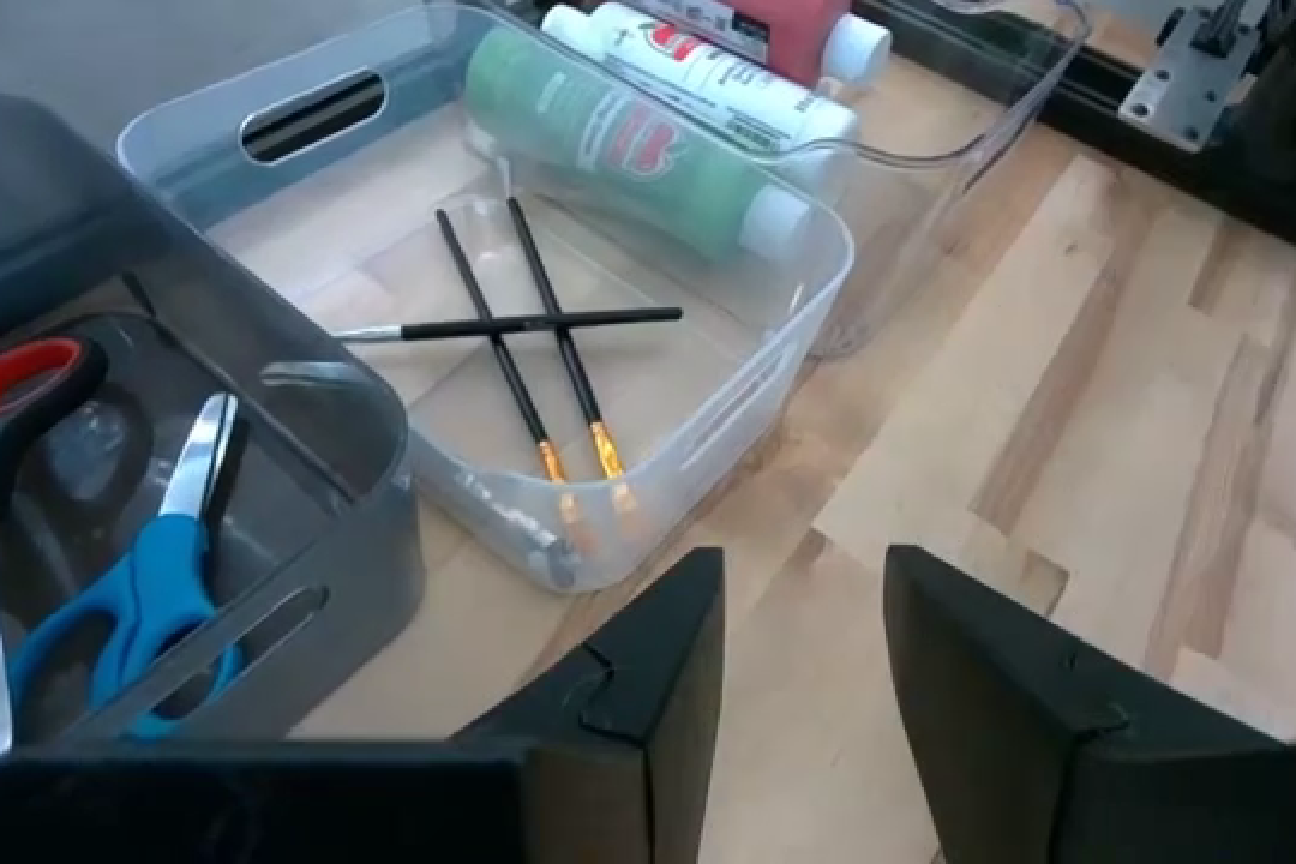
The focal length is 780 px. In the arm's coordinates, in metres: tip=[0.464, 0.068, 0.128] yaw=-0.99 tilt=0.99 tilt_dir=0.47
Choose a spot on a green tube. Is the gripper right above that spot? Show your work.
Green tube: pixel (615, 145)
Spot straight below the gripper: (698, 796)
Error right in the picture ≈ -0.047 m
Error up in the picture ≈ 0.232 m
Picture right, in the arm's axes = (cos(yaw), sin(yaw)) = (cos(-0.99), sin(-0.99)) = (0.549, -0.836)
Picture up, in the arm's axes = (-sin(yaw), cos(yaw)) = (0.836, 0.549)
Move = error right × picture right + error up × picture up = -0.047 × (0.549, -0.836) + 0.232 × (0.836, 0.549) = (0.168, 0.167) m
Target = tip + move = (0.464, 0.068) + (0.168, 0.167) = (0.632, 0.235) m
Length of the move = √(0.168² + 0.167²) = 0.237 m
Lined up (within 0.02 m)? 0.237 ≥ 0.02, so no
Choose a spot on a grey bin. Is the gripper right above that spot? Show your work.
Grey bin: pixel (109, 483)
Spot straight below the gripper: (698, 796)
Error right in the picture ≈ -0.198 m
Error up in the picture ≈ 0.089 m
Picture right, in the arm's axes = (cos(yaw), sin(yaw)) = (cos(-0.99), sin(-0.99)) = (0.549, -0.836)
Picture up, in the arm's axes = (-sin(yaw), cos(yaw)) = (0.836, 0.549)
Move = error right × picture right + error up × picture up = -0.198 × (0.549, -0.836) + 0.089 × (0.836, 0.549) = (-0.034, 0.214) m
Target = tip + move = (0.464, 0.068) + (-0.034, 0.214) = (0.430, 0.282) m
Length of the move = √((-0.034)² + 0.214²) = 0.217 m
Lined up (within 0.02 m)? 0.217 ≥ 0.02, so no
